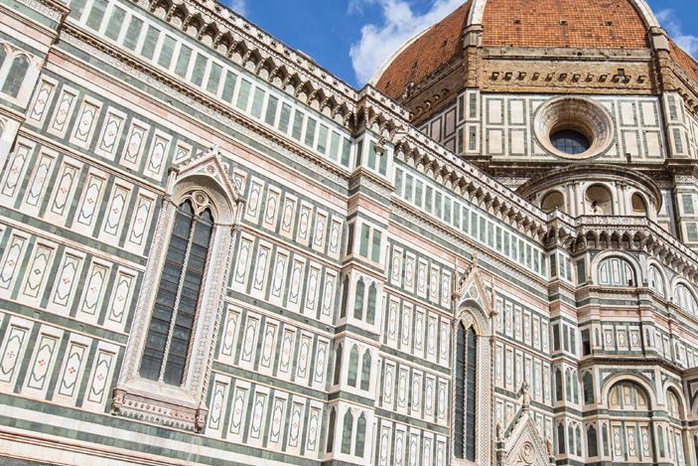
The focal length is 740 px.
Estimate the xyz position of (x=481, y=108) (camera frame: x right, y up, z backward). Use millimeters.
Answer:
(6576, 6054, -36116)

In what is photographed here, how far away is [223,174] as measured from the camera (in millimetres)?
19373

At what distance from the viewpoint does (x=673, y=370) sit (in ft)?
87.5

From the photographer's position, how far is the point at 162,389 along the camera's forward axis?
16382 mm

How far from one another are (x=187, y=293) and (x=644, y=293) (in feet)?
58.8

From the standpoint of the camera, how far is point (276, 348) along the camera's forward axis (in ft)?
60.7

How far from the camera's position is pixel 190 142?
63.4 ft

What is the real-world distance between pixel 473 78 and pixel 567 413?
18433 millimetres

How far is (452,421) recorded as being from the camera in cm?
2175

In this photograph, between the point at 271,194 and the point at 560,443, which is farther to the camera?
the point at 560,443

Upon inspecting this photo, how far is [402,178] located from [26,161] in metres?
11.5

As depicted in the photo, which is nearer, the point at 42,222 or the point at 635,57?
the point at 42,222

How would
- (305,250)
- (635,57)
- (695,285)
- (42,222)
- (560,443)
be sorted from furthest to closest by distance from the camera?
(635,57)
(695,285)
(560,443)
(305,250)
(42,222)

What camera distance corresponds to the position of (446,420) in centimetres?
2149

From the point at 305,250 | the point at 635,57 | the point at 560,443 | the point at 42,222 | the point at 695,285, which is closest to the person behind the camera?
the point at 42,222

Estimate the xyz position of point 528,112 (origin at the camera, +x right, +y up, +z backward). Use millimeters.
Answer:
(8904, 5873, -35858)

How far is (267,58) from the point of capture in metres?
21.7

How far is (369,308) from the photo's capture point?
20.6 metres

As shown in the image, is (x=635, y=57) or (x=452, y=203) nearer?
(x=452, y=203)

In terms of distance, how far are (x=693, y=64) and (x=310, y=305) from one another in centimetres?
3421

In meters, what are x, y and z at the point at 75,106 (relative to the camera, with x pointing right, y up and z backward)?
(-6.04, 2.79, -17.66)

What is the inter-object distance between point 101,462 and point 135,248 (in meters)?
4.71

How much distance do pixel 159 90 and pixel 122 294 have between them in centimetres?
559
